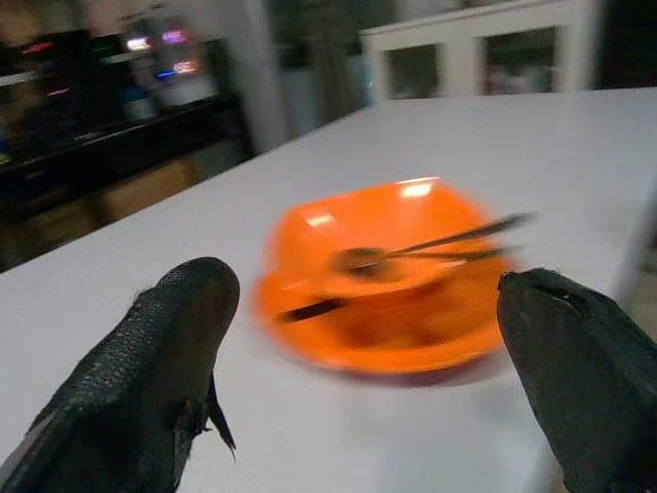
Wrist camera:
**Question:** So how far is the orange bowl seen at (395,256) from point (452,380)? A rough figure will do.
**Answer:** Straight line: 5 inches.

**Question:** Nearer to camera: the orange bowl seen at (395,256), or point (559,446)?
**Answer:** It looks like point (559,446) is nearer.

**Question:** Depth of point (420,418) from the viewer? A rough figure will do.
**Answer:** That's 10 inches.

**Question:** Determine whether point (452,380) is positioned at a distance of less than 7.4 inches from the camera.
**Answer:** nope

